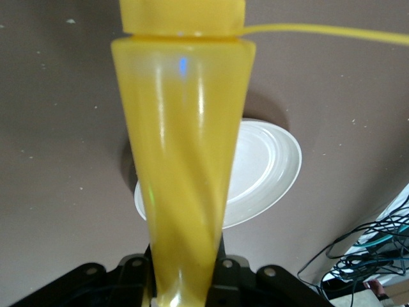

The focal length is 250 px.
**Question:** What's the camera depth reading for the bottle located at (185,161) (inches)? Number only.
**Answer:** 3.9

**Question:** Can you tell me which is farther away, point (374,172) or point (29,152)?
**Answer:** point (374,172)

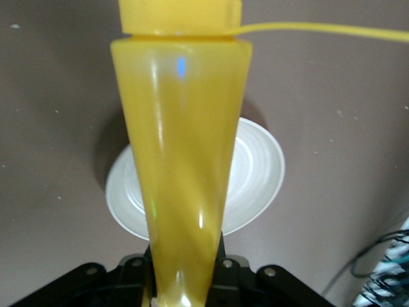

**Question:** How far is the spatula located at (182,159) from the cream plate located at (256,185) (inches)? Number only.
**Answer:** 10.0

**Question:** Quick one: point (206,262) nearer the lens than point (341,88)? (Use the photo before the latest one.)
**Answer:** yes

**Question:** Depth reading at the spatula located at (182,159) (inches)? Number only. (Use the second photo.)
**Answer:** 3.1

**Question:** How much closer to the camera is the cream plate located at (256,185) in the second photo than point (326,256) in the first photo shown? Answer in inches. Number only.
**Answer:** 15.8

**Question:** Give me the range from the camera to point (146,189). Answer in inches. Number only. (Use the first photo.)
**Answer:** 4.0

